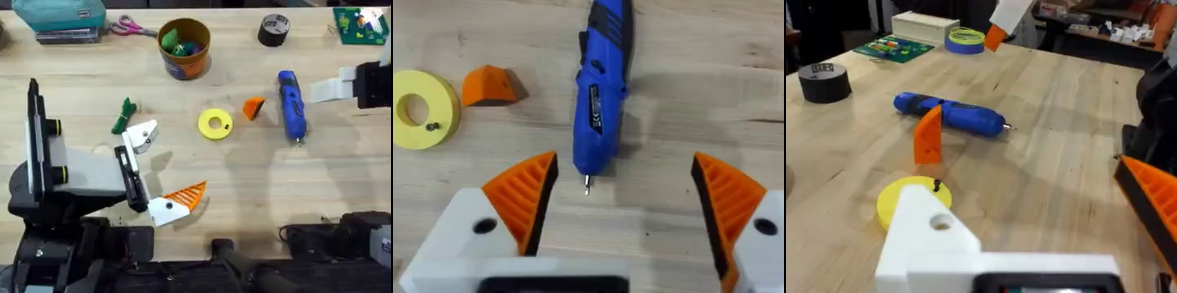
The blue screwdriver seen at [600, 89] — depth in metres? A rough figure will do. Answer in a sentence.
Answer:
Seen from the camera, the blue screwdriver seen at [600, 89] lies at a depth of 0.30 m.
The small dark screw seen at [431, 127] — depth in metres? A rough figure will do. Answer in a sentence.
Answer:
Seen from the camera, the small dark screw seen at [431, 127] lies at a depth of 0.35 m.
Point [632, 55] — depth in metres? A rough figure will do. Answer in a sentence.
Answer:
Seen from the camera, point [632, 55] lies at a depth of 0.34 m.
